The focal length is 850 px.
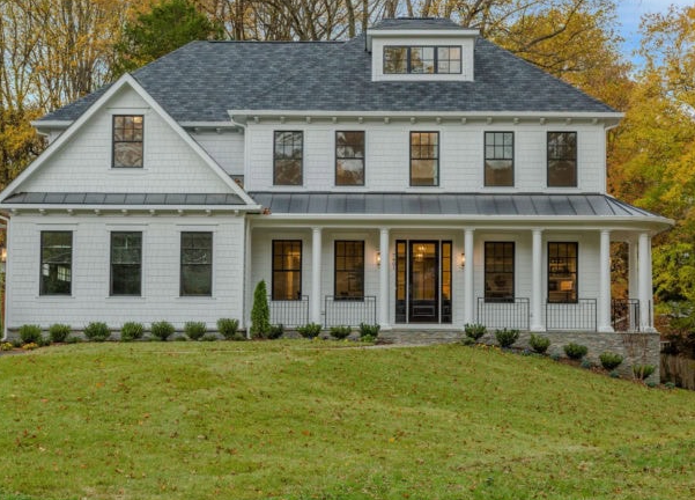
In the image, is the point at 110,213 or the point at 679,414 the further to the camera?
the point at 110,213

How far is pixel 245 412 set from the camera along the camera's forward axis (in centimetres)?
1299

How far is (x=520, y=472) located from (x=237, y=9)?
35.0 m

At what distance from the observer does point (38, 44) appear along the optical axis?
39.2 metres

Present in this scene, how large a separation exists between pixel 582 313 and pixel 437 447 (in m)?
13.3

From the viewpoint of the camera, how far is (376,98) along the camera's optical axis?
25136mm

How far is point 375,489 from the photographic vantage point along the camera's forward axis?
9.55 m

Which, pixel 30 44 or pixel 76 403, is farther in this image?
pixel 30 44

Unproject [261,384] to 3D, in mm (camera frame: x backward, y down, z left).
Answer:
(-14738, 2342, 1487)

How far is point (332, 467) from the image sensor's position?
10.5m

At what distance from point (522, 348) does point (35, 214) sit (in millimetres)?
13456

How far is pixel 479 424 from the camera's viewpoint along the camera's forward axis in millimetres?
13780

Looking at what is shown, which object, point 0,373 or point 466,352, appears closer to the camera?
point 0,373

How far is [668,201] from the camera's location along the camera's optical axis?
27657mm

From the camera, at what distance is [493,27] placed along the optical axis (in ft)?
121

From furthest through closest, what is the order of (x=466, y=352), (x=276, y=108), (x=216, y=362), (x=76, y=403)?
(x=276, y=108)
(x=466, y=352)
(x=216, y=362)
(x=76, y=403)

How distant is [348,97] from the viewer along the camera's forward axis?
992 inches

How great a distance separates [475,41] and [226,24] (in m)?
20.2

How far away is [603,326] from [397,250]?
20.1 ft

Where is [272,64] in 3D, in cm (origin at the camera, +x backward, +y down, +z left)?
(-2791, -611, 247)

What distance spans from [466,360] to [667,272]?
11358 mm

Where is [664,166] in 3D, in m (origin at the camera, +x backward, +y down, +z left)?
(-27.47, -2.72, -10.27)

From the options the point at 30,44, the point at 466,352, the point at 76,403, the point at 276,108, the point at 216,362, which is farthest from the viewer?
the point at 30,44
